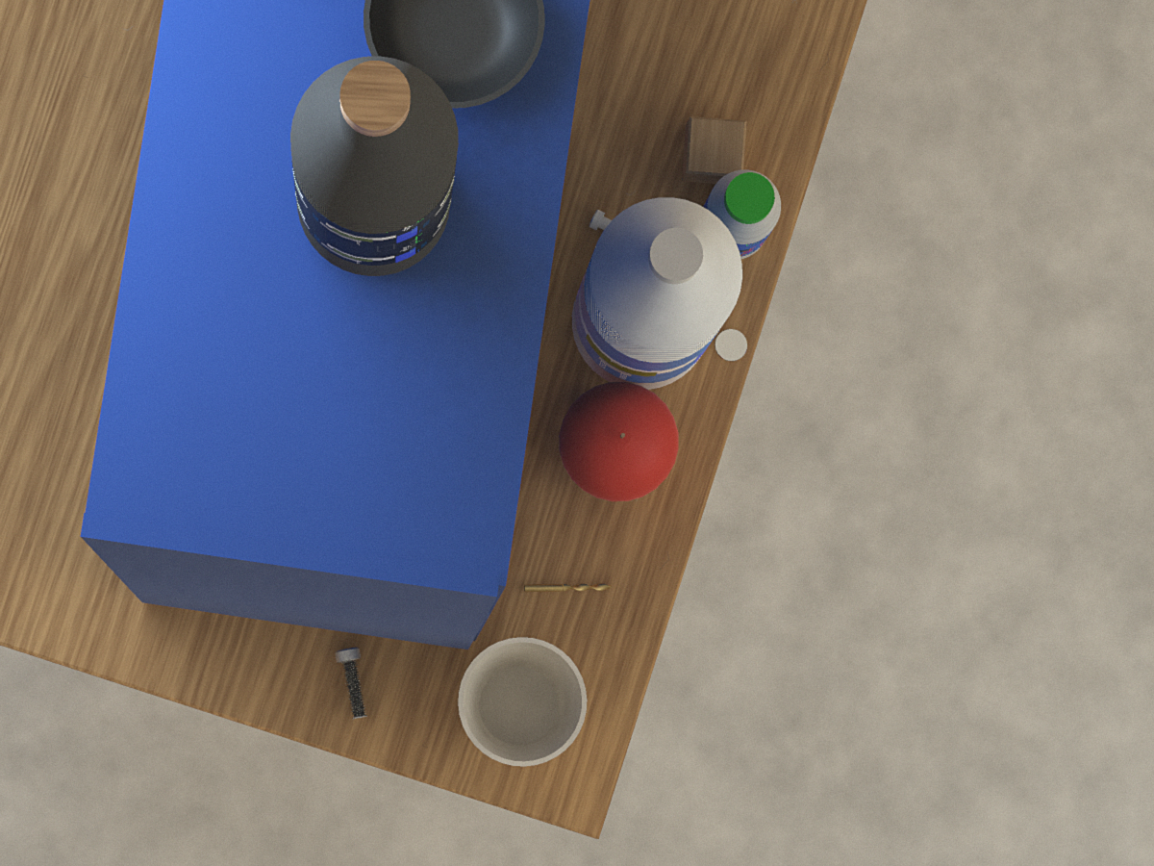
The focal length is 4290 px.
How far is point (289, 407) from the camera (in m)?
2.111
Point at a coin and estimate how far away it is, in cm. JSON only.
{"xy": [731, 344], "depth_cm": 271.6}
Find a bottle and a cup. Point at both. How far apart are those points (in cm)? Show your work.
Bottle: at (373, 165), depth ≈ 189.2 cm
Cup: at (522, 701), depth ≈ 268.6 cm
Gap across the image ≈ 29.2 cm
Depth gap = 268.6 - 189.2 = 79.4 cm
Total distance = √(gap across the image² + depth gap²) = √(29.2² + 79.4²) = 84.6 cm
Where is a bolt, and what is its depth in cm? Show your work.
Pixel: (352, 678)
Edge pixels: (346, 648), (360, 717)
Size in the image = √((360 - 346)² + (717 - 648)²) = 70 px
True size ≈ 4.4 cm
Distance from the camera = focal length · true size / size in the image = 4290 · 4.4 / 70 = 269.7 cm
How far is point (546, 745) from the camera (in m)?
2.649
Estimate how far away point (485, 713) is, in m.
2.684
